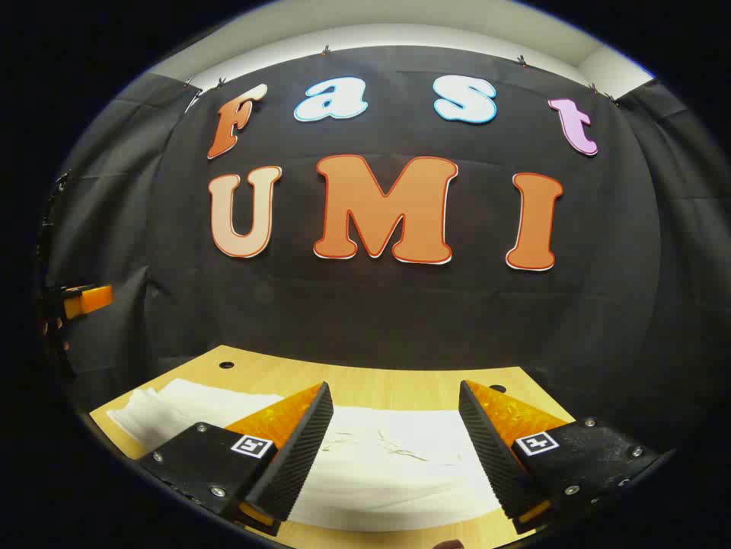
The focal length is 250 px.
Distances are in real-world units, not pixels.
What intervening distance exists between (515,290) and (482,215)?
26.5 centimetres

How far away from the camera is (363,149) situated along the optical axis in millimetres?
550

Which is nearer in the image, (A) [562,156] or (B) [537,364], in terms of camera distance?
(A) [562,156]

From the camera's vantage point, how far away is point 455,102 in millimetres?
481

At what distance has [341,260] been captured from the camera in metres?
0.637

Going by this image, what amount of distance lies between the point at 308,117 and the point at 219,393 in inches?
34.94

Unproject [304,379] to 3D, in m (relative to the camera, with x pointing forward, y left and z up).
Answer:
(0.637, 0.187, -0.343)

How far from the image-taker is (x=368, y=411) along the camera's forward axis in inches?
18.59

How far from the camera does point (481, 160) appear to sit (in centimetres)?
51.8

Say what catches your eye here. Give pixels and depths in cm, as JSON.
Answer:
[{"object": "table", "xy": [375, 381], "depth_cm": 64.0}, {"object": "booth wall", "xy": [390, 313], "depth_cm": 66.1}, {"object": "trousers", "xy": [390, 464], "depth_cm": 29.1}]

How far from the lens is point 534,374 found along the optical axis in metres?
0.659

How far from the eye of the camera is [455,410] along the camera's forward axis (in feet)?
1.506

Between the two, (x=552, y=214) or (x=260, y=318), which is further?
(x=260, y=318)

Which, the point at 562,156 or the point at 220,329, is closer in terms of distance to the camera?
the point at 562,156

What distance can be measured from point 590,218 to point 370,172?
702 mm

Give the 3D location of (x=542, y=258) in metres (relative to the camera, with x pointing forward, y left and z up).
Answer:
(0.562, -0.503, 0.055)

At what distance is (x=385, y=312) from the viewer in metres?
0.661

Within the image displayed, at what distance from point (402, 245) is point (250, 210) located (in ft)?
1.487
